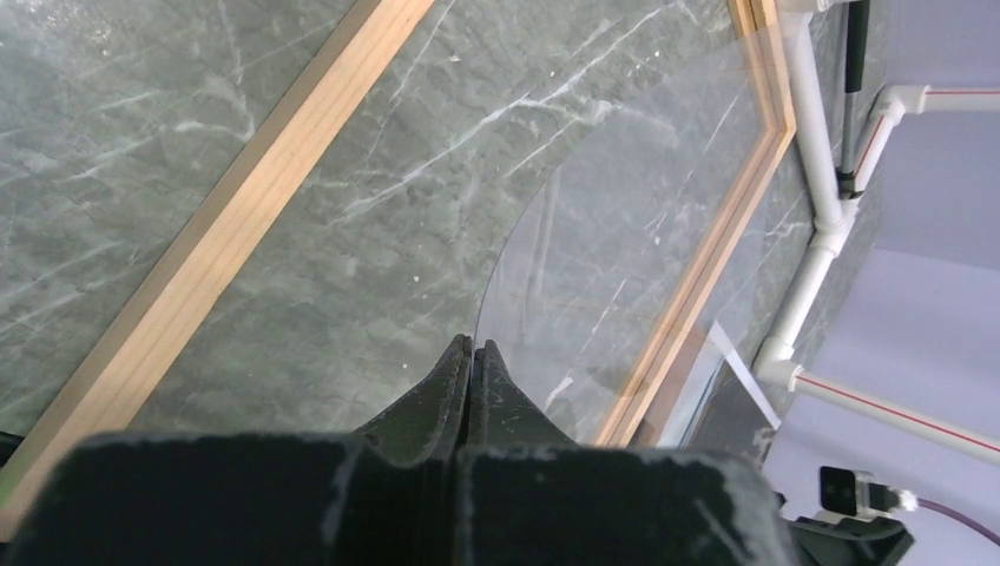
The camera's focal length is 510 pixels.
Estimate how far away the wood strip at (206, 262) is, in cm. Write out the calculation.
Real size ≈ 2.2 cm
Edge pixels: (176, 239), (230, 281)
Size in the image = √((230 − 176)² + (281 − 239)²) = 68 px
Distance = focal length × real size ÷ size in the image = 510 × 2.2 ÷ 68 = 16.5 cm
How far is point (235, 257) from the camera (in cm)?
16.5
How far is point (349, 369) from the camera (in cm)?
22.9
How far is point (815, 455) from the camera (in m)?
0.80
